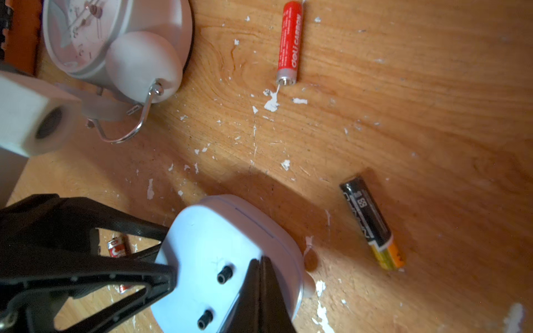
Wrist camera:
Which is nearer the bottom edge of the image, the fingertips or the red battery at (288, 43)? the fingertips
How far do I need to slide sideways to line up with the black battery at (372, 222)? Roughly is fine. 6 cm to the right
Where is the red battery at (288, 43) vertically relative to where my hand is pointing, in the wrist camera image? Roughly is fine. 10 cm up
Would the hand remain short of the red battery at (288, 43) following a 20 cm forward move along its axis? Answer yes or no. no
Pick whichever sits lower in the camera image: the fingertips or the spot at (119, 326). the spot at (119, 326)
